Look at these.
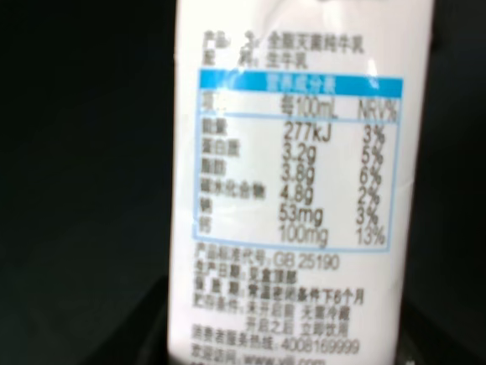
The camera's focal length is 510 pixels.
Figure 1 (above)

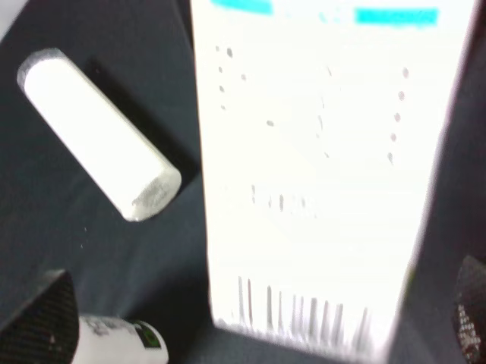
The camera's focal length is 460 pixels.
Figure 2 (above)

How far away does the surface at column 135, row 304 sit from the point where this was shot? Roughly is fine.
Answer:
It's 0.33 m away.
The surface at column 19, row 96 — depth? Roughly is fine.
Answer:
Approximately 0.42 m.
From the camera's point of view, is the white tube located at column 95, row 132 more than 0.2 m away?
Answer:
Yes.
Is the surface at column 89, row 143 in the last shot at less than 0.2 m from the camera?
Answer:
No.
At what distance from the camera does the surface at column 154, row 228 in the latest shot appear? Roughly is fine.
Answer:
It's about 0.34 m away.
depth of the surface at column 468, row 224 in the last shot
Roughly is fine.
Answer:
It's 0.29 m away.
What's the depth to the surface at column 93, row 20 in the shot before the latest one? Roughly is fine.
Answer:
About 0.34 m from the camera.
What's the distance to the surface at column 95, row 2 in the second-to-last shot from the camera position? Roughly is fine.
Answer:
Roughly 0.34 m from the viewpoint.
